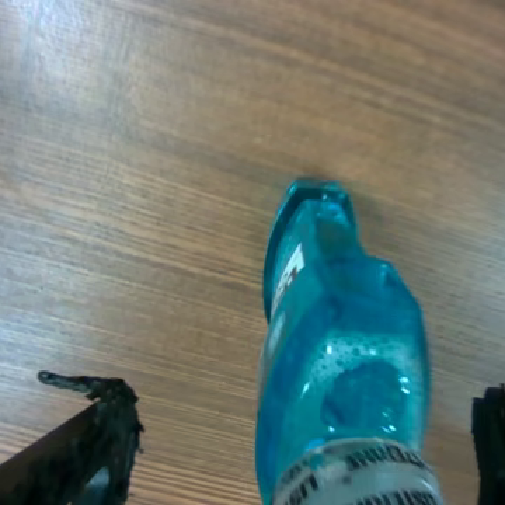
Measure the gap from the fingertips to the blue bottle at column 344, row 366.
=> 1.5 cm
